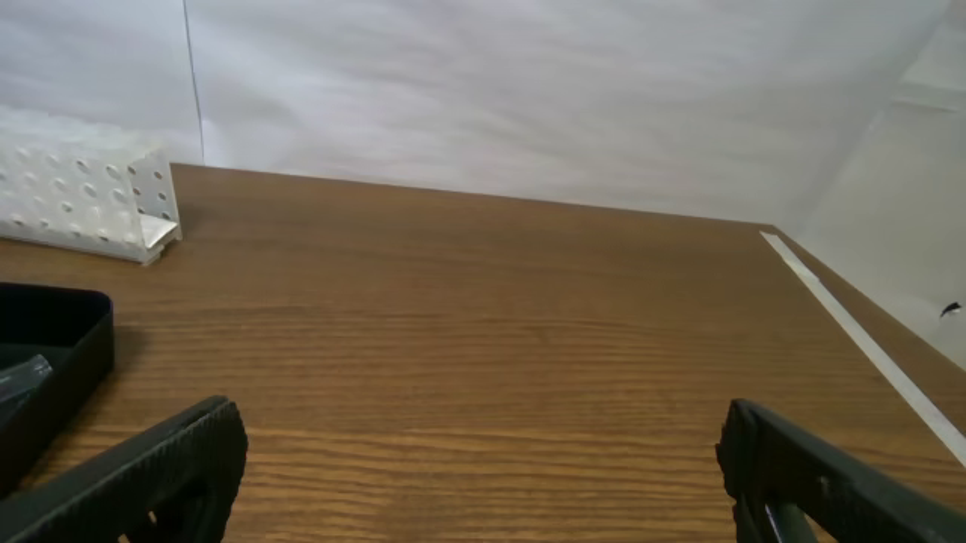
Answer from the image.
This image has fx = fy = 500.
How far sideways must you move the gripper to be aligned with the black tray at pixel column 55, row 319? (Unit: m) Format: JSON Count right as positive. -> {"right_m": -0.266}
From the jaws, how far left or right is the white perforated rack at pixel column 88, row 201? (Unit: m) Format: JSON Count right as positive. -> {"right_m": -0.314}
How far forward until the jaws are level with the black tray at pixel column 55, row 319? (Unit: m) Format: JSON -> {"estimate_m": 0.176}
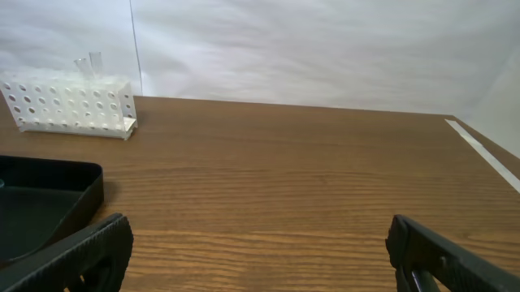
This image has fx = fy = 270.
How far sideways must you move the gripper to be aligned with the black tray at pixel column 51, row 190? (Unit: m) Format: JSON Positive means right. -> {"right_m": -0.268}
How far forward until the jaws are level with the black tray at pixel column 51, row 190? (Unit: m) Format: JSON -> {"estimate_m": 0.193}
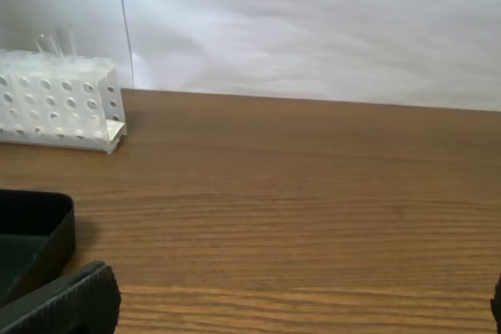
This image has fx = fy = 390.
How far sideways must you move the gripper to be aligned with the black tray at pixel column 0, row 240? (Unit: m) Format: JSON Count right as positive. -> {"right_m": -0.262}
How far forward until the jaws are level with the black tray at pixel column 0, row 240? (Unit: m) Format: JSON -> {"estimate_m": 0.182}
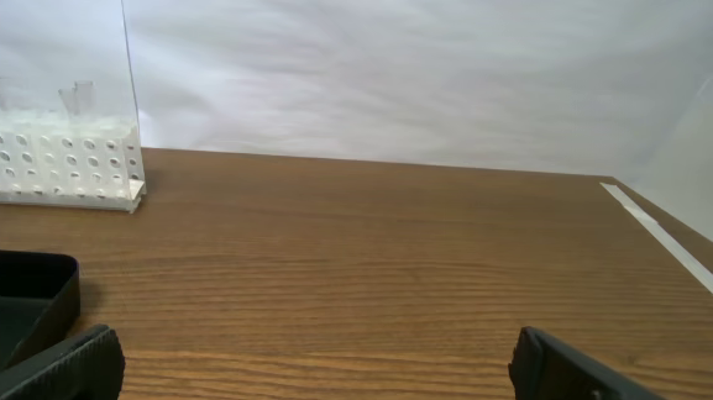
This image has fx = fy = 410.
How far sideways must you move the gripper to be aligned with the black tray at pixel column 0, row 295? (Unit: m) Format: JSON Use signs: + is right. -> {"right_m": -0.268}
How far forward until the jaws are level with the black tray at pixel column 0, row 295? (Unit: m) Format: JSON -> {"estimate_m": 0.191}
